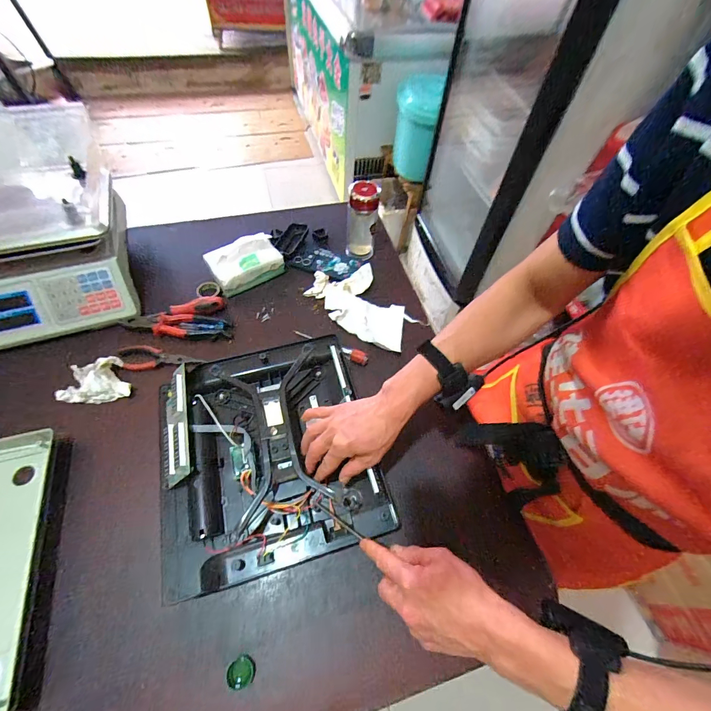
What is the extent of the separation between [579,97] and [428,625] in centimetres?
111.1

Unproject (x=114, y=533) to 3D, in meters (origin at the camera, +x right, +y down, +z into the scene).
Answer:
(-0.366, 0.270, 0.510)

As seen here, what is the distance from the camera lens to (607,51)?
74.5 centimetres

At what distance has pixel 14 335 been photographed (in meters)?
0.61

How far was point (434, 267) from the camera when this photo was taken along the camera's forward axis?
1.52m

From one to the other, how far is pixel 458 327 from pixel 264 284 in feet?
1.53

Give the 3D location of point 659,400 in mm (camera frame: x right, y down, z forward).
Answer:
(236, 35, 260)

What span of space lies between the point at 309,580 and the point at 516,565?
30.9cm

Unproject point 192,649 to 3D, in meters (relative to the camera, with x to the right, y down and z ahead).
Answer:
(-0.213, 0.385, 0.438)

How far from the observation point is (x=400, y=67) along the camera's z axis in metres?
1.73

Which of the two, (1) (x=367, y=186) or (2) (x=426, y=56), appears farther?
(2) (x=426, y=56)

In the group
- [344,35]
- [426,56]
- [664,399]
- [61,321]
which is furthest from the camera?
[426,56]

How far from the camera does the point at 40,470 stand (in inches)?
20.35

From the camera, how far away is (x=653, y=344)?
0.26 meters

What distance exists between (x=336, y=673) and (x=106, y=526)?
39.4 centimetres

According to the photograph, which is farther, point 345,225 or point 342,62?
point 342,62

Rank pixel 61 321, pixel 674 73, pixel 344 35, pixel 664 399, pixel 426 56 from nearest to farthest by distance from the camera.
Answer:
1. pixel 664 399
2. pixel 61 321
3. pixel 674 73
4. pixel 344 35
5. pixel 426 56

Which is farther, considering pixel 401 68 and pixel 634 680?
pixel 401 68

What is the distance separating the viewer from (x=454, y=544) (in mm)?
532

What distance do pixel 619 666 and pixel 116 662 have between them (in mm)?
553

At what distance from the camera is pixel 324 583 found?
489 millimetres

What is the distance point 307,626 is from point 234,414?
324 millimetres

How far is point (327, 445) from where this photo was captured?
461 millimetres
